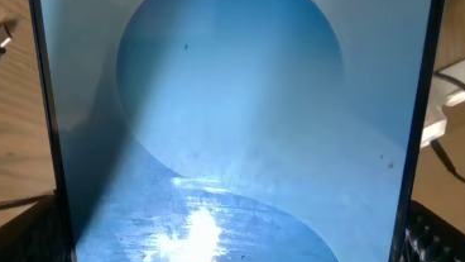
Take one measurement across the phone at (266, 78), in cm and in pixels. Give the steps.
Real span ≈ 7.5 cm
Endpoints: (42, 78), (430, 78)
Apparent span = 430 - 42 = 388 px
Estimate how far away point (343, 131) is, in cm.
8.1
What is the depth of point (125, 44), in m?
0.08
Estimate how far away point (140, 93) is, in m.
0.08
